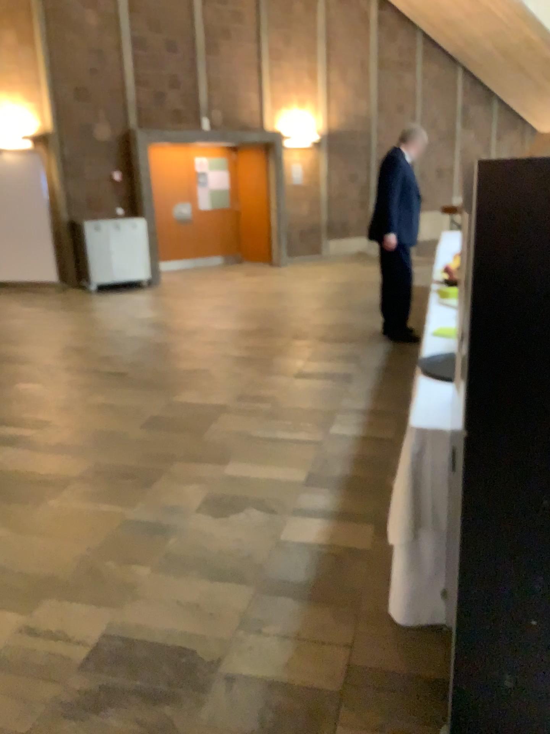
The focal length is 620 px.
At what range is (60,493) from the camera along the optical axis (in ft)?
10.3

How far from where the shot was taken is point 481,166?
1.19 metres

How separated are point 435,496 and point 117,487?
1.77 m

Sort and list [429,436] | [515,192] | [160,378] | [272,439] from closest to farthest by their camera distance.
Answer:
[515,192] → [429,436] → [272,439] → [160,378]

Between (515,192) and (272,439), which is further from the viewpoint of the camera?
(272,439)

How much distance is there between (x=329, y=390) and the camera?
448 centimetres

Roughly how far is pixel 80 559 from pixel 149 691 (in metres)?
0.83

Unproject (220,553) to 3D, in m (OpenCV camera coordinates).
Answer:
(-0.23, 0.79, 2.60)

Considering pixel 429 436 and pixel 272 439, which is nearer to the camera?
pixel 429 436

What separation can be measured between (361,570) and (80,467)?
68.5 inches

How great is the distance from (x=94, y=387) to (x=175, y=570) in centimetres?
248

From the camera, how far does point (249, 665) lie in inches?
78.2

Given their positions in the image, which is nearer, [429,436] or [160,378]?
[429,436]

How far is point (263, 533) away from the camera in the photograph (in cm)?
273

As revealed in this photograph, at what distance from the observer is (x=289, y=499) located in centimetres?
301

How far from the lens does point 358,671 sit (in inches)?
76.8

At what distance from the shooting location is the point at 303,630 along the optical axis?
83.9 inches

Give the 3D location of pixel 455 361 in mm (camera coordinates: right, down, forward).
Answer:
(478, -9, 1647)

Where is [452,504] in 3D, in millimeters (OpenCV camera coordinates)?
(440, 348, 1541)

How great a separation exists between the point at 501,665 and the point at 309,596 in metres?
1.00

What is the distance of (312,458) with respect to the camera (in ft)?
11.2

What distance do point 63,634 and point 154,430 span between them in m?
1.80

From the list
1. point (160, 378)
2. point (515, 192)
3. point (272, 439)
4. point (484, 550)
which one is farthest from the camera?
point (160, 378)
